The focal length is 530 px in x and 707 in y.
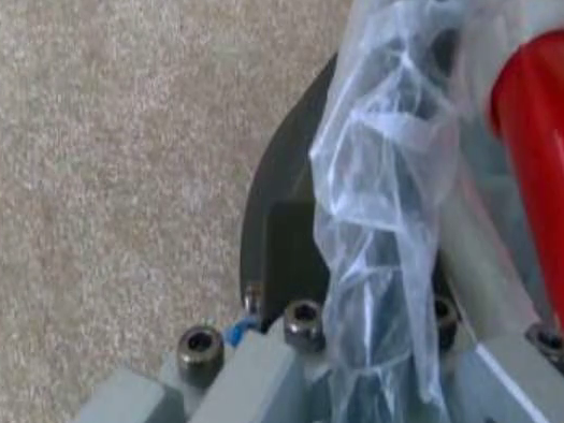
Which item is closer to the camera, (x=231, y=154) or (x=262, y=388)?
(x=262, y=388)

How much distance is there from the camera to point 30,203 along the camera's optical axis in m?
0.381

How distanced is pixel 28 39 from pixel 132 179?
0.115m

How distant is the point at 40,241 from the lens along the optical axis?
37.8cm

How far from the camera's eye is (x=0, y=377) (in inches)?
14.13

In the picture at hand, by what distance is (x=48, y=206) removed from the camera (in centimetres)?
38.3

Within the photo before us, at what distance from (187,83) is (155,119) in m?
0.035

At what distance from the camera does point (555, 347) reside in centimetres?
10.0

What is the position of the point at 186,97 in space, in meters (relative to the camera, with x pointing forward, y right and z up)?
(0.418, -0.076, 0.069)

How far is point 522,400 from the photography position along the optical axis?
0.081 metres

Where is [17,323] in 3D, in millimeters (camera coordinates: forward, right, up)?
(367, -184, -58)

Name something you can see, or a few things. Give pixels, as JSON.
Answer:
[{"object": "bag", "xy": [395, 126]}]

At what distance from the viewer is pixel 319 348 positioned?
0.103m

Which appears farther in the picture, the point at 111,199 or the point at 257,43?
the point at 257,43

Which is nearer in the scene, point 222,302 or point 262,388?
point 262,388

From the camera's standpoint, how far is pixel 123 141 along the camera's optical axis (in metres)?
0.402

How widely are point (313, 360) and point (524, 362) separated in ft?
0.123
